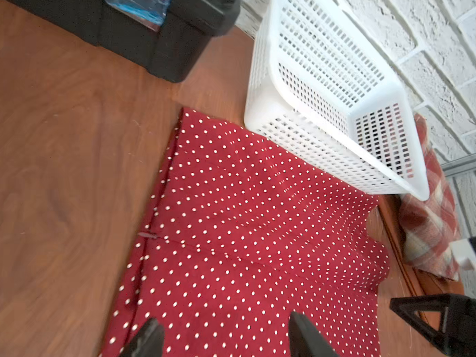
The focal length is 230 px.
| the black toolbox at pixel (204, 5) distance from fingertips (centimeters) | 22 |
